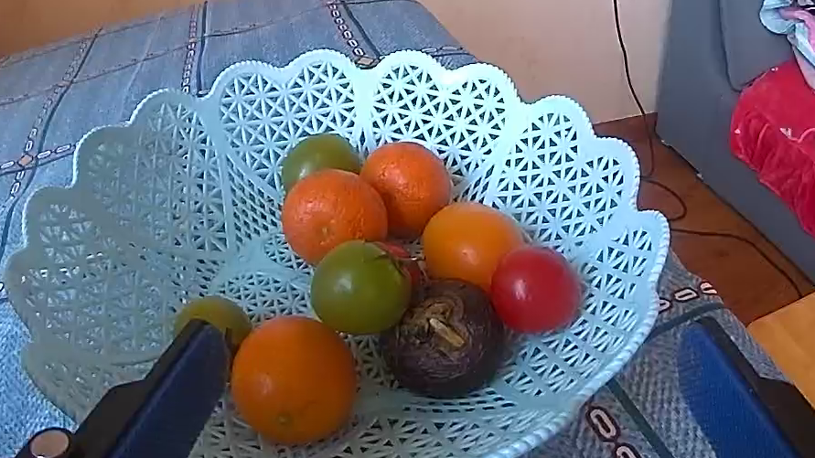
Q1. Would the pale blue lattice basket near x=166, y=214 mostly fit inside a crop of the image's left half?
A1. yes

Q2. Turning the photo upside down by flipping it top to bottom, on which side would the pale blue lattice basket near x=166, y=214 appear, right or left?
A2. left

